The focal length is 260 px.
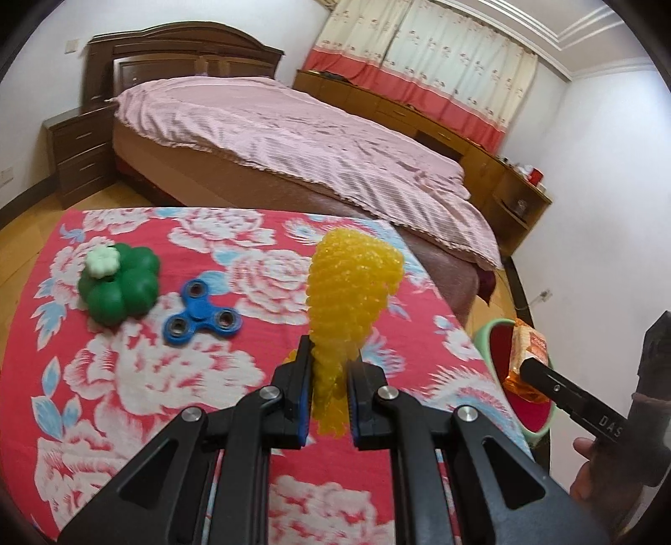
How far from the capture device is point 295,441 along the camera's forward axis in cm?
6.1

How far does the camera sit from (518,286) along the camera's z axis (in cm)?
169.4

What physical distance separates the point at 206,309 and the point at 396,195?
2.166 ft

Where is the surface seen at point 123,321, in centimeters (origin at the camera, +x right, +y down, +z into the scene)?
(-18.5, 3.9, 17.1)

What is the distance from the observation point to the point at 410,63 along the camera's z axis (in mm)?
2213

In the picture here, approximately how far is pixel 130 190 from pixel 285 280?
4.639 ft

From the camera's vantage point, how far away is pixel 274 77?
2115mm

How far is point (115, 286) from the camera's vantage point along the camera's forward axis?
165 mm

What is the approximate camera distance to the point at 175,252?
251 mm

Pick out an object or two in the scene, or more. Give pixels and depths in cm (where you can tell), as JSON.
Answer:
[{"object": "green clover-shaped toy", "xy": [122, 289], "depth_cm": 16.8}, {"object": "yellow foam fruit net", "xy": [352, 289]}, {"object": "blue fidget spinner", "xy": [204, 310], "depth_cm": 20.7}, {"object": "red flowered desk", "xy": [126, 377], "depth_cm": 14.4}]

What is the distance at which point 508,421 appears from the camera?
227 mm

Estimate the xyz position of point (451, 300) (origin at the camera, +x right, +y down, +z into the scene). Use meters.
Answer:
(0.361, 0.070, 0.721)

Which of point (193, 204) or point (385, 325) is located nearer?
point (385, 325)

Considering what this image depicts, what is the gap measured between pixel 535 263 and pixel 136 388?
2.285m

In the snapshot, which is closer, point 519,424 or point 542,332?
point 519,424

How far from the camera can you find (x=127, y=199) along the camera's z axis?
1.008m

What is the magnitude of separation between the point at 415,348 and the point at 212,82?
1909 millimetres
